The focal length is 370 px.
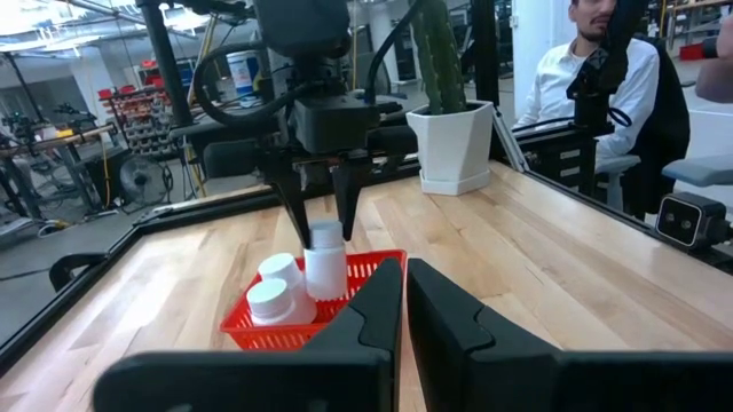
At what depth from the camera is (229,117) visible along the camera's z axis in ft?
0.857

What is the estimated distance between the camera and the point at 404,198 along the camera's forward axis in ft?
2.084

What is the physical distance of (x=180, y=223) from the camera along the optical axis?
70.7 cm

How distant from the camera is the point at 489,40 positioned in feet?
2.363

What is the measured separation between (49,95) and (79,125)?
53.5 centimetres

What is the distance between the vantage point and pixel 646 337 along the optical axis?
0.295 m

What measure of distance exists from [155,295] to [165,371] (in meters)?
0.535

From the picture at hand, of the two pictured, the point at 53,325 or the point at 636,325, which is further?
the point at 53,325

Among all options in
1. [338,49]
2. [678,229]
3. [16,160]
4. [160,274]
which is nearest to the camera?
[338,49]

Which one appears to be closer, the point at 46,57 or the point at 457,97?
the point at 457,97

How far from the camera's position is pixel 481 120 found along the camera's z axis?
1.920 feet

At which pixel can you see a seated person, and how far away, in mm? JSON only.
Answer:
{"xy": [644, 94], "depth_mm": 945}

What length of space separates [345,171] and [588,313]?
0.822ft

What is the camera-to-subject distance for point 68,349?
1.357 feet

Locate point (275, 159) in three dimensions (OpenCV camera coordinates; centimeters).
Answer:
(-7.5, -4.0, 29.6)

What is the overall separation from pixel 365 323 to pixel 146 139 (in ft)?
12.838

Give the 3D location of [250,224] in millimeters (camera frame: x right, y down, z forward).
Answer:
(-209, 27, 650)

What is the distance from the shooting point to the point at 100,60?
3.590 meters
